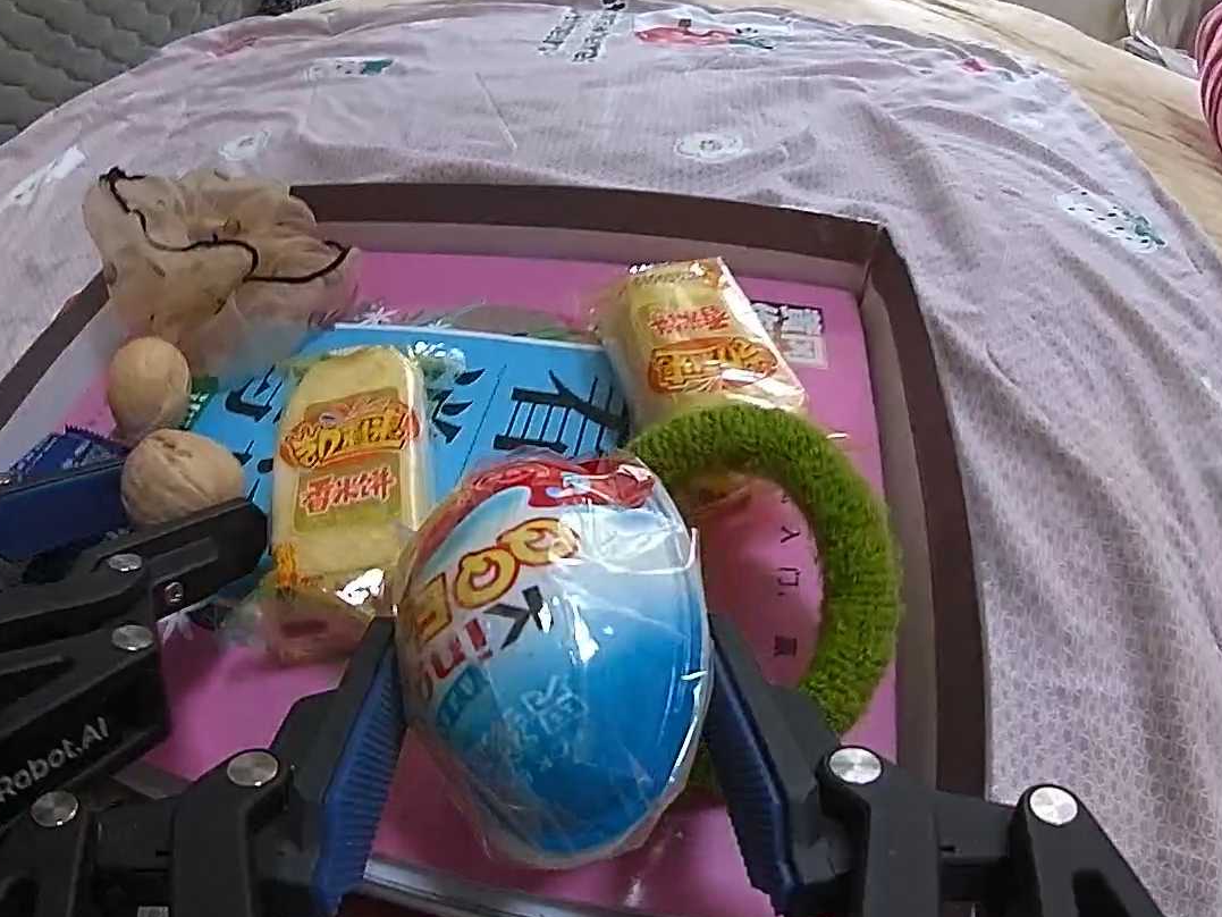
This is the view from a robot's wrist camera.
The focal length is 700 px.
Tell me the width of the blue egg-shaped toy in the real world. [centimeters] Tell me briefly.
roughly 4.4 centimetres
